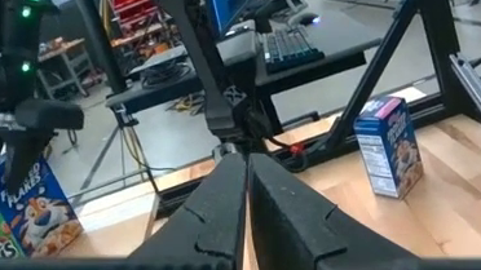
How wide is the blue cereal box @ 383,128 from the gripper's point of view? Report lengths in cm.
That'd be about 8.1cm.
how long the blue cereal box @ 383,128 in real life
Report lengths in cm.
It comes to about 13.9cm.
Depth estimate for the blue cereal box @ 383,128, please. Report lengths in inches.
Estimated at 21.3in.
